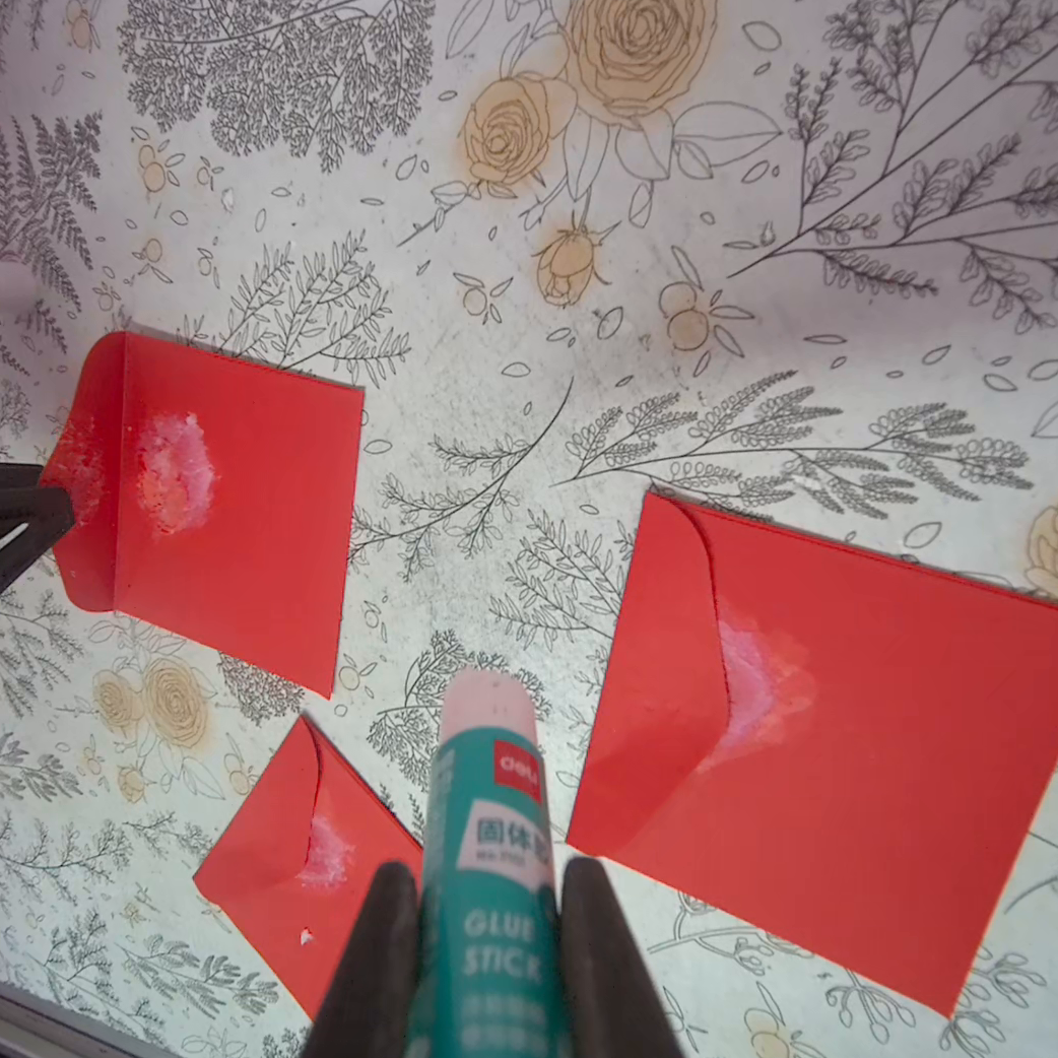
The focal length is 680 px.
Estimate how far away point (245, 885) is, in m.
0.297
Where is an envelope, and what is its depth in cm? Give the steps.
Location: (838, 709)
Endpoints: (732, 913), (884, 556)
Apparent size = √((884 − 732)² + (913 − 556)²) = 388 px
Actual size ≈ 10.9 cm
Distance = focal length × actual size / apparent size = 680 × 10.9 / 388 = 19.1 cm
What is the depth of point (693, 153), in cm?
17.5
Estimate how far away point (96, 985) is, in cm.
36.1
